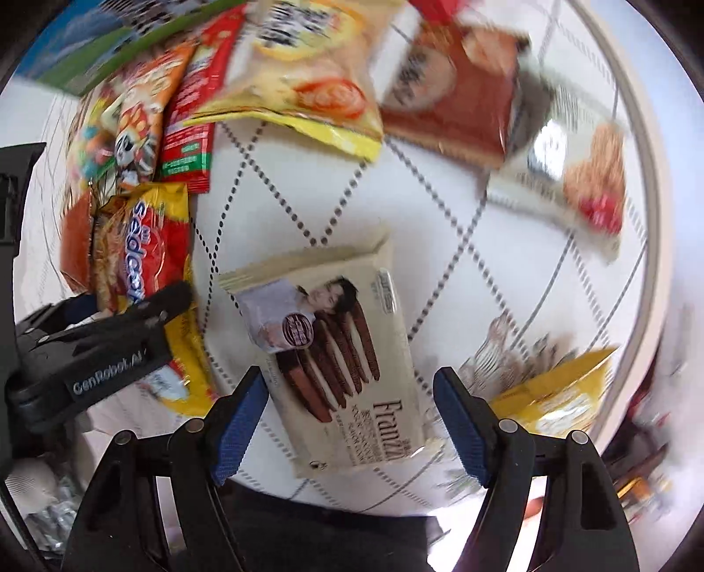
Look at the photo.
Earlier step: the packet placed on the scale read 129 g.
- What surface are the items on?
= They are on a white, rounded tabletop patterned with dotted diagonal lines.
- Could you tell me how far apart the surface at (496, 305) and the surface at (493, 300) really are? I need it in centimetres.
= 0.3
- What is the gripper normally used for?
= Grasping and moving objects.
- Report the depth value at the worktop at pixel (484, 282). I need it in centimetres.
= 11.1
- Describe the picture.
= A two-fingered gripper is positioned around a beige snack packet on a white patterned surface, with several other colourful packaged snacks nearby.
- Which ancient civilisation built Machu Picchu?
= Machu Picchu was built by the Inca civilisation.
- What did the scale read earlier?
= The scale read 129 g.
